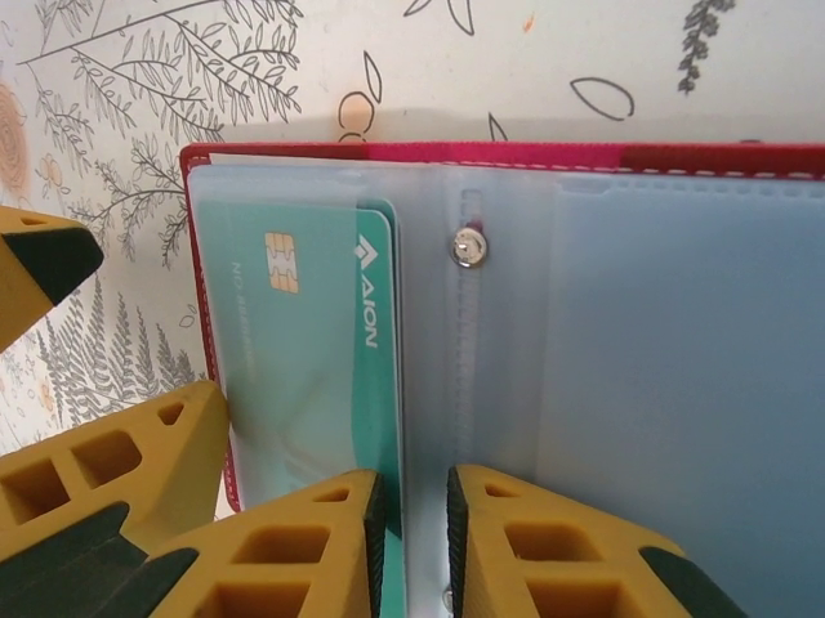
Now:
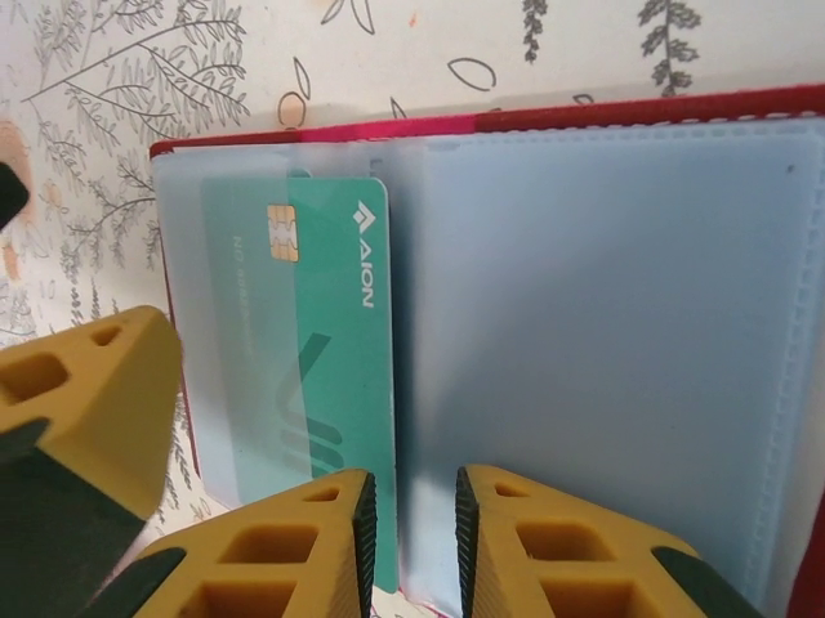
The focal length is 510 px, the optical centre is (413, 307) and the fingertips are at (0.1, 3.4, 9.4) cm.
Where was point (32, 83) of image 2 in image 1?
[32, 44]
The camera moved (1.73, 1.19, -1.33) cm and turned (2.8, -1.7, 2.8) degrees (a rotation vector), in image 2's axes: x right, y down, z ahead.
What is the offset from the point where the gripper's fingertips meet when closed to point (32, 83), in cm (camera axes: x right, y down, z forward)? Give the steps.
In image 1: (32, 44)
Lens distortion: small
With the camera's turn undone = (32, 44) rotated by (-2.8, 1.7, -2.8) degrees = (52, 97)
Disparity in x = 52 − 32 = 20 px
Pixels from centre = 52 − 413 = -361 px
Depth = (focal length × move right − pixels from centre × move ahead) / disparity = (510 × 1.73 − (-361) × (-1.33)) / 20 = (882.3 − 480.13) / 20 = 402.17 / 20 = 20.1 cm
Right of the camera ≈ -15.2 cm
Down from the camera ≈ -9.0 cm
Offset = (right, down, depth) − fingertips = (-15.2, -9.0, 20.1) − (0.1, 3.4, 9.4) = (-15.3, -12.4, 10.7) cm
Between the fingers? no
